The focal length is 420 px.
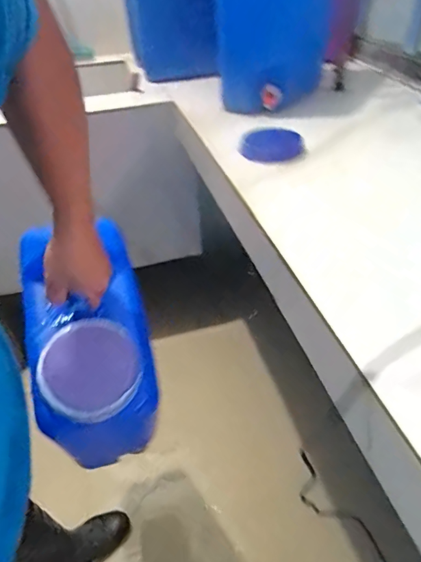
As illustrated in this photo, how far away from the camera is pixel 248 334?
1542mm

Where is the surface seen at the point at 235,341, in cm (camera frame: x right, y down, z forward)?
(9.7, 23.2, 159.4)

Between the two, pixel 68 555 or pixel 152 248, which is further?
pixel 152 248

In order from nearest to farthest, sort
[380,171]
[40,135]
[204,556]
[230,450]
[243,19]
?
[40,135] → [380,171] → [243,19] → [204,556] → [230,450]

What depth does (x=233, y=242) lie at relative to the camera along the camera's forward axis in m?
1.31

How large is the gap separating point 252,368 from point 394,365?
117.9 centimetres

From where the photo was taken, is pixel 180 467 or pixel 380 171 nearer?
pixel 380 171

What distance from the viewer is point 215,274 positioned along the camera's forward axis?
4.695 feet

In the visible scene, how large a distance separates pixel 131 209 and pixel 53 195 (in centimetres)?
93.1

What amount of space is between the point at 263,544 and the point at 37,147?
135.3 cm

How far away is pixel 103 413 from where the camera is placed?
1.566 ft

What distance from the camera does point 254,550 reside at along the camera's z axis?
1.31 metres

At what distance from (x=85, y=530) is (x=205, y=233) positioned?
0.91 m

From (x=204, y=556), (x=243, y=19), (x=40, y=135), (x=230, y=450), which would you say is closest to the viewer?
(x=40, y=135)

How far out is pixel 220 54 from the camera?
1027 mm

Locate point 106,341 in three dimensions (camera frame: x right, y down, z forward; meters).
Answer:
(-0.129, 0.075, 0.517)

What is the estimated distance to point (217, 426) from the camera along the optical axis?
1.58 m

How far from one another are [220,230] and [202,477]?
90.3 cm

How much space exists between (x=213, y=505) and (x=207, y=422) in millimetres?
289

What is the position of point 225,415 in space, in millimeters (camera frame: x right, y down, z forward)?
(57, 516, 1579)

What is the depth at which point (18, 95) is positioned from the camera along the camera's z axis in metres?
0.44

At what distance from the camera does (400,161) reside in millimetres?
872

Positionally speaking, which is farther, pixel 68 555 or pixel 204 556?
pixel 204 556
